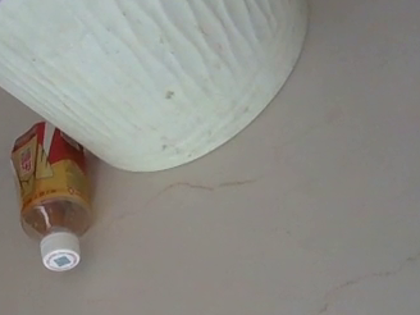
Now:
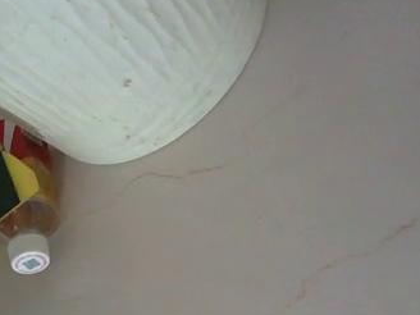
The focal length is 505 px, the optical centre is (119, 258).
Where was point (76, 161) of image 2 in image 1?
[110, 167]
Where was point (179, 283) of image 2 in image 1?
[205, 289]
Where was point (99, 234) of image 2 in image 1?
[128, 238]
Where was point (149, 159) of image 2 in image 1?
[182, 169]
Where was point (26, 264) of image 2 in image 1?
[57, 261]
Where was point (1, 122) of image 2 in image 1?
[42, 124]
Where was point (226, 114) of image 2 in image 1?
[260, 132]
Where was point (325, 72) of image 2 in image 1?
[360, 98]
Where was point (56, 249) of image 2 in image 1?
[87, 249]
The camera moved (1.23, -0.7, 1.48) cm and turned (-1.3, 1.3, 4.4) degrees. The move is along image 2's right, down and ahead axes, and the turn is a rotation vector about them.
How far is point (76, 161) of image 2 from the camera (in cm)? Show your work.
In image 1: (110, 167)
Lens distortion: small
With the camera's turn undone = (110, 167) rotated by (1.3, -1.3, -4.4) degrees = (91, 156)
Shift in x = 91 - 76 = 15 px
Pixels from centre = 91 - 119 = -28 px
Depth = (focal length * move right - pixels from centre * move ahead) / shift = (505 * 1.23 - (-28) * 1.48) / 15 = (621.15 - (-41.44)) / 15 = 662.59 / 15 = 44.2 cm
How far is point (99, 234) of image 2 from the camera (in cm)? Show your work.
In image 1: (128, 238)
Lens distortion: small
With the camera's turn undone = (128, 238) rotated by (1.3, -1.3, -4.4) degrees = (115, 226)
Shift in x = 115 - 99 = 16 px
Pixels from centre = 115 - 119 = -4 px
Depth = (focal length * move right - pixels from centre * move ahead) / shift = (505 * 1.23 - (-4) * 1.48) / 16 = (621.15 - (-5.92)) / 16 = 627.07 / 16 = 39.2 cm
